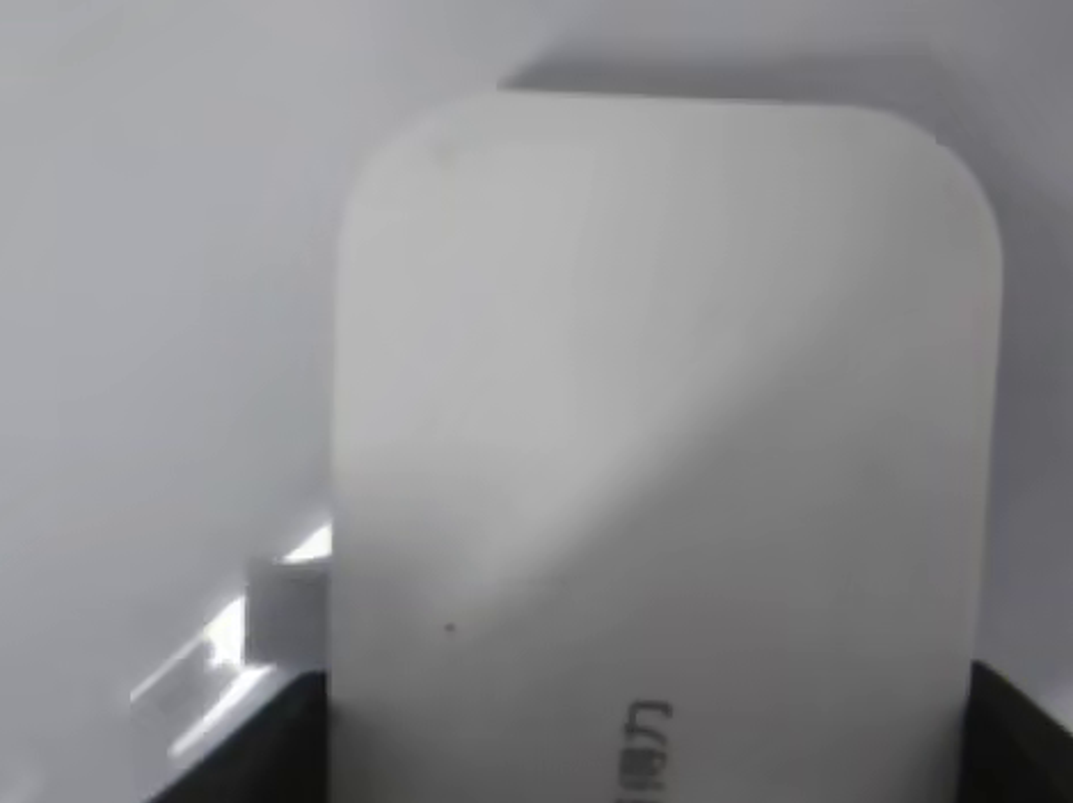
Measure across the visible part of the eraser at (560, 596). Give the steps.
Actual size ≈ 6.0 cm
Opposite edges: (331, 593), (974, 603)
Size in pixels = sqrt((974 - 331)^2 + (603 - 593)^2) = 643 px
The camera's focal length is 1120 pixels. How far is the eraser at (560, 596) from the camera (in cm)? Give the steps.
Distance from the camera = focal length * actual size / size in pixels = 1120 * 6.0 / 643 = 10.5 cm
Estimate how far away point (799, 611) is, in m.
0.104
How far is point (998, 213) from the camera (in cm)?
14.4
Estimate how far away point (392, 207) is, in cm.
10.1
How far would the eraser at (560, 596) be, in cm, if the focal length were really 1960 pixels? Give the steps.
Distance from the camera = focal length * actual size / size in pixels = 1960 * 6.0 / 643 = 18.3 cm
